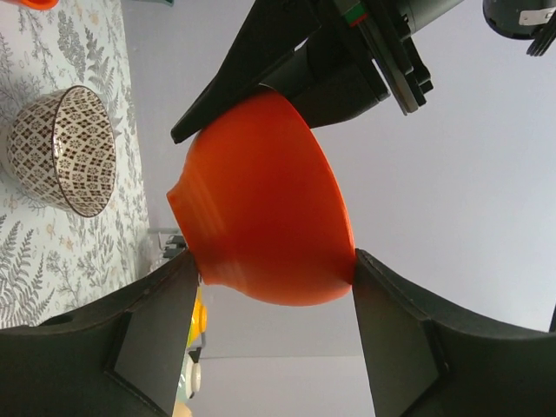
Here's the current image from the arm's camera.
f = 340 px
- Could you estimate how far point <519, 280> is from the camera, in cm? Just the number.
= 77.5
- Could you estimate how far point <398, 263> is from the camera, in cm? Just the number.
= 75.0
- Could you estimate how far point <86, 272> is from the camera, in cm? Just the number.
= 42.1
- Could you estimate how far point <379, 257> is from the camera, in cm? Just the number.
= 74.3
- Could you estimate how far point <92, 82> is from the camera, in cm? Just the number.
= 44.0
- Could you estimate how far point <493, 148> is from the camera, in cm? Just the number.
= 65.8
